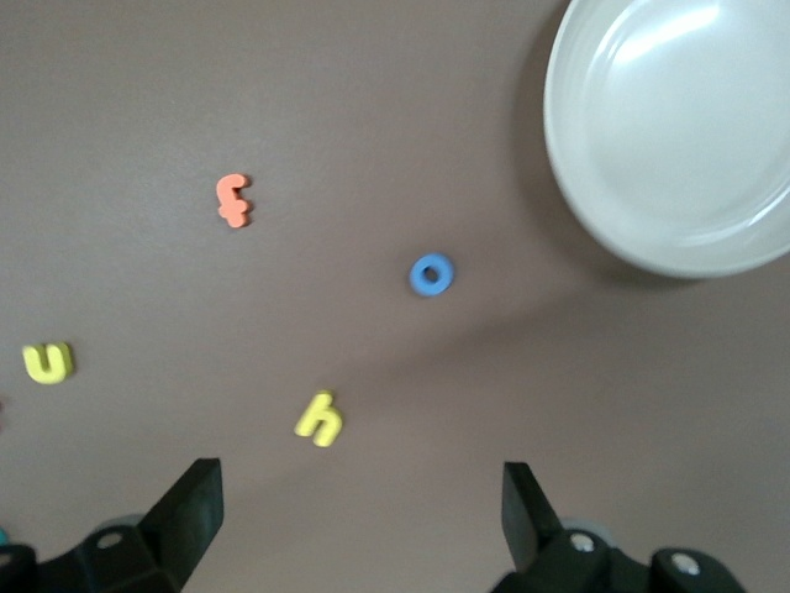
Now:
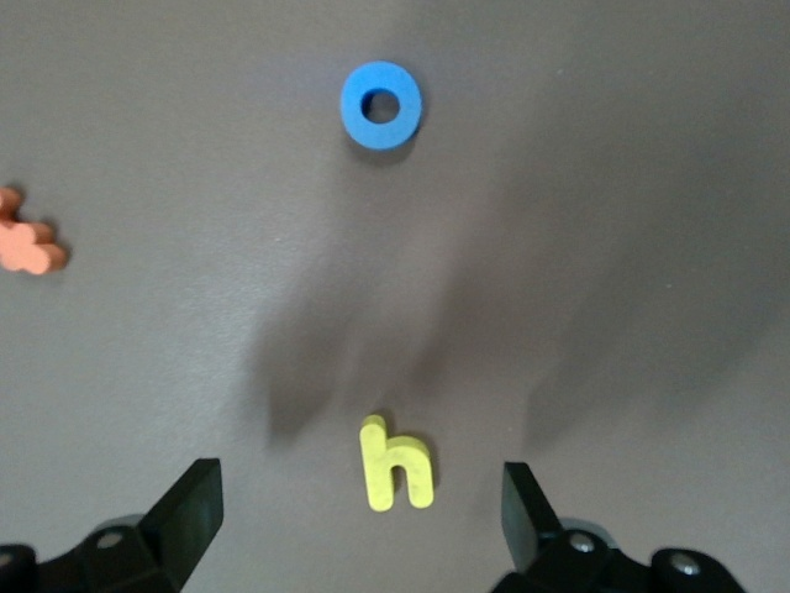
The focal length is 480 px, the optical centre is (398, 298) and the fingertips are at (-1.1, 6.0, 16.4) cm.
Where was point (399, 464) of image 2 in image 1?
[323, 420]
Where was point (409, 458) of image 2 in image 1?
[330, 420]
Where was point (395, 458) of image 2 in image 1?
[323, 416]
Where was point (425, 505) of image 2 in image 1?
[324, 445]
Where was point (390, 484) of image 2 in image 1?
[312, 426]
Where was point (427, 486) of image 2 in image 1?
[331, 436]
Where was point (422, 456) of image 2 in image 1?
[337, 422]
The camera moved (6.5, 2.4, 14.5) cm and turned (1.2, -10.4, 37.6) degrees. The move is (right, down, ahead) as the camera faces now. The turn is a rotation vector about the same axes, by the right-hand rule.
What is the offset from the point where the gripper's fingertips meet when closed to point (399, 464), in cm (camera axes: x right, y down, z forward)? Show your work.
In image 1: (323, 420)
Lens distortion: small
With the camera's turn undone = (323, 420) rotated by (-1.2, 10.4, -37.6) degrees = (498, 423)
Parallax in x = 498 - 399 = 99 px
Pixels from centre = 498 - 398 = 100 px
Depth = (focal length * move right - pixels from centre * move ahead) / parallax = (480 * 6.5 - 100 * 14.5) / 99 = (3120 - 1450) / 99 = 1670 / 99 = 16.9 cm
Right of the camera = (x - centre x) * depth / focal length = (399 - 398) * 16.9 / 480 = 0.0 cm
Down from the camera = (y - centre y) * depth / focal length = (464 - 298) * 16.9 / 480 = 5.8 cm
Offset = (right, down, depth) - fingertips = (0.0, 5.8, 16.9) - (-1.1, 6.0, 16.4) = (1.1, -0.2, 0.5) cm
Would closing now pinch that exact spot? maybe
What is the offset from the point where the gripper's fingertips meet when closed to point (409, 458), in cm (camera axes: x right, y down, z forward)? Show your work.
In image 1: (330, 420)
Lens distortion: small
With the camera's turn undone = (330, 420) rotated by (-1.2, 10.4, -37.6) degrees = (504, 419)
Parallax in x = 504 - 409 = 95 px
Pixels from centre = 504 - 398 = 106 px
Depth = (focal length * move right - pixels from centre * move ahead) / parallax = (480 * 6.5 - 106 * 14.5) / 95 = (3120 - 1537) / 95 = 1583 / 95 = 16.7 cm
Right of the camera = (x - centre x) * depth / focal length = (409 - 398) * 16.7 / 480 = 0.4 cm
Down from the camera = (y - centre y) * depth / focal length = (458 - 298) * 16.7 / 480 = 5.6 cm
Offset = (right, down, depth) - fingertips = (0.4, 5.6, 16.7) - (-1.1, 6.0, 16.4) = (1.5, -0.4, 0.3) cm
Would closing now pinch that exact spot? yes
